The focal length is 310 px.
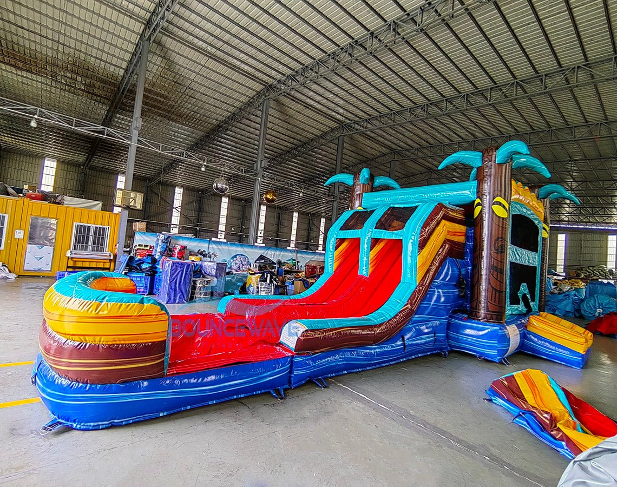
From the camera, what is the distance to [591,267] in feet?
68.9

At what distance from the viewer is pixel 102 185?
1875 cm

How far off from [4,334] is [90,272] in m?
2.05

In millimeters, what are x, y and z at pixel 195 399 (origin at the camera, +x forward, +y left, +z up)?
(2230, 816, -1120)

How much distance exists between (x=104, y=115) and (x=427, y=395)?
14513mm

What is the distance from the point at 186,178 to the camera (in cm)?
1953

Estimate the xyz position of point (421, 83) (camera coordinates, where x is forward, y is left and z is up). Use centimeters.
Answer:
(924, -338, 479)

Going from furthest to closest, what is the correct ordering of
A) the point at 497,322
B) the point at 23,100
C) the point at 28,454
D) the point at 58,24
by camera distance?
the point at 23,100
the point at 58,24
the point at 497,322
the point at 28,454

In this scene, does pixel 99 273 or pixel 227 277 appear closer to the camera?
pixel 99 273

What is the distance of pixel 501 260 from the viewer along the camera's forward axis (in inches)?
170

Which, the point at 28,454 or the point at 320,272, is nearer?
the point at 28,454

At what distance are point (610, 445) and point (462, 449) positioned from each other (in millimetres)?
1159

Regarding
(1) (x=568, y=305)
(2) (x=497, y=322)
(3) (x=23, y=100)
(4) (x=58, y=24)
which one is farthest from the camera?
(3) (x=23, y=100)

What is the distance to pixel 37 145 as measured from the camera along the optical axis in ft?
49.1

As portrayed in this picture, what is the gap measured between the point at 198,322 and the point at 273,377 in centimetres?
115

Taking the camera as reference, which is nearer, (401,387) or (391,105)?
(401,387)

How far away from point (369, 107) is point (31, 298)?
1076 cm

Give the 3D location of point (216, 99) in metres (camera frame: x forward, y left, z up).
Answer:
(10.85, 3.23, 5.03)

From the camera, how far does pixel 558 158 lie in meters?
13.0

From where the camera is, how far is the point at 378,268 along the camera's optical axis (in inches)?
184

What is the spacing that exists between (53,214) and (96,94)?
434 cm

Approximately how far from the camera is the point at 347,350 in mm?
3154

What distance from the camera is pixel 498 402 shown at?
282 cm
